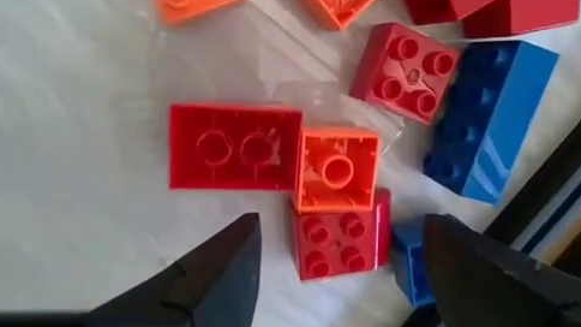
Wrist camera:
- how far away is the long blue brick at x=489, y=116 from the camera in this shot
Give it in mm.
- 150 mm
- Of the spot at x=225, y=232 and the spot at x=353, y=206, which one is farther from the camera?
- the spot at x=353, y=206
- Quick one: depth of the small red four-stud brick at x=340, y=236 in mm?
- 164 mm
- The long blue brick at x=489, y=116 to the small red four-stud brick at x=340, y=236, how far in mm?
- 76 mm
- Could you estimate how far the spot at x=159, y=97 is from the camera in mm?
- 158 mm
